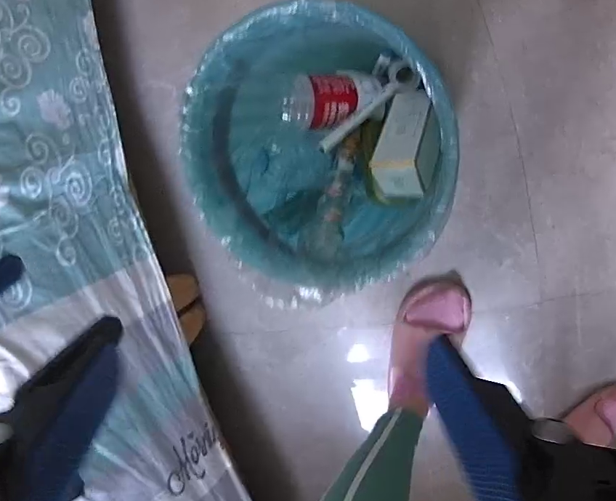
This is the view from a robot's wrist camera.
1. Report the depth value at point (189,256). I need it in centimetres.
77.3 centimetres.
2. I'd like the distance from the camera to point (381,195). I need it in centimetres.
44.6 centimetres.
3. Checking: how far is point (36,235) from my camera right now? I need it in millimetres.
468 millimetres.
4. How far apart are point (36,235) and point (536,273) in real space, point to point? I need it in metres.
0.649 metres.
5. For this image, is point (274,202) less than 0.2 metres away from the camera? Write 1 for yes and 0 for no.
0
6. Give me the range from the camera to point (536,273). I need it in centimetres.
55.5 centimetres.
